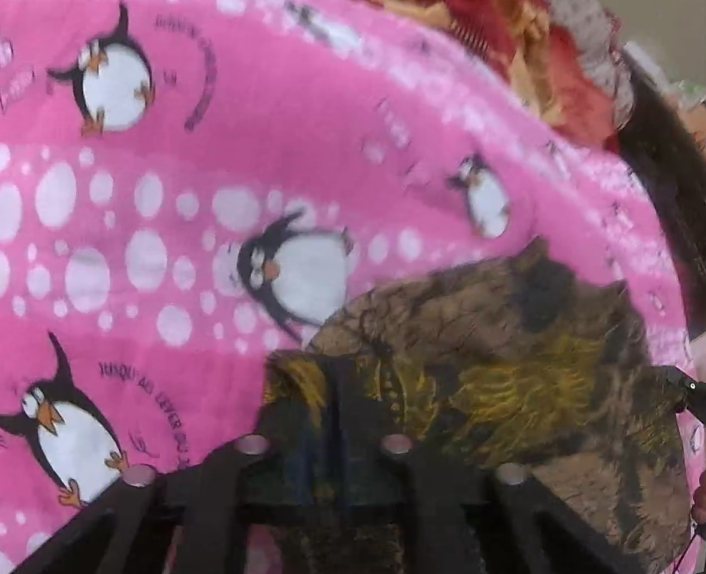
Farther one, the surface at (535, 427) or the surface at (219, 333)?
the surface at (535, 427)

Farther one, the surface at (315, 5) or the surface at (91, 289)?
the surface at (315, 5)

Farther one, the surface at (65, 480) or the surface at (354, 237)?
the surface at (354, 237)

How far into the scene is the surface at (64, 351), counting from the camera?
roughly 9.7 cm

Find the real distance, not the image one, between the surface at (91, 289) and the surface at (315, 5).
roughly 19.3 cm

